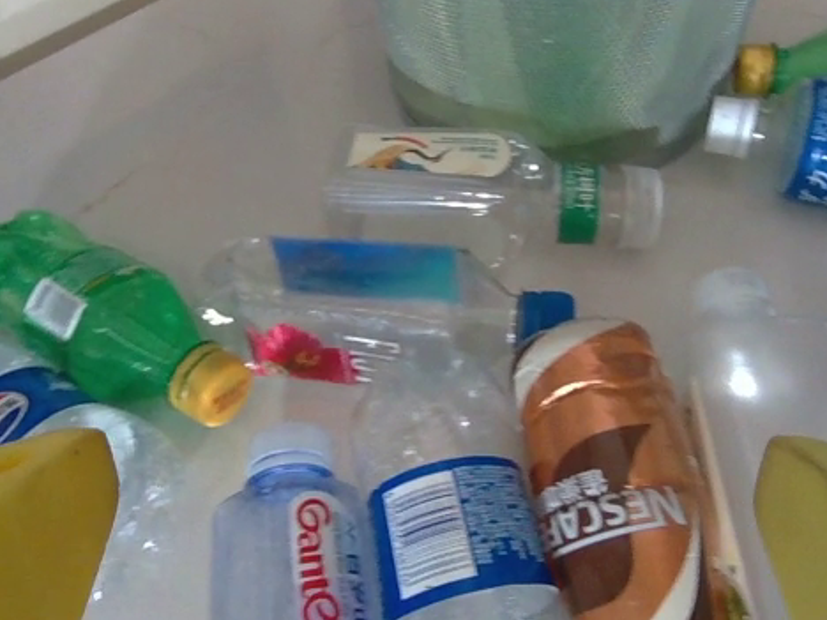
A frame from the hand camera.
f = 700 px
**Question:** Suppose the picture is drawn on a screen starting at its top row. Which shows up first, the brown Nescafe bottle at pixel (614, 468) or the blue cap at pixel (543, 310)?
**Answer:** the blue cap

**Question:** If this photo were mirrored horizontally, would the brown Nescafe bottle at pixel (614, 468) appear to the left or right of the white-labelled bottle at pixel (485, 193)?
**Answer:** left

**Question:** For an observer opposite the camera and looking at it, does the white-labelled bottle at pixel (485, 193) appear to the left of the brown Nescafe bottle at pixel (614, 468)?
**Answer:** no

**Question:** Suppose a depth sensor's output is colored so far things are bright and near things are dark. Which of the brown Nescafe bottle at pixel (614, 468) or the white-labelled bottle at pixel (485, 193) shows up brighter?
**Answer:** the white-labelled bottle

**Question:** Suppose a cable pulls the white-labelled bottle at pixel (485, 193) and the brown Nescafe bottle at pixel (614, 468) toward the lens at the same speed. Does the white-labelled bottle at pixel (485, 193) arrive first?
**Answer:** no

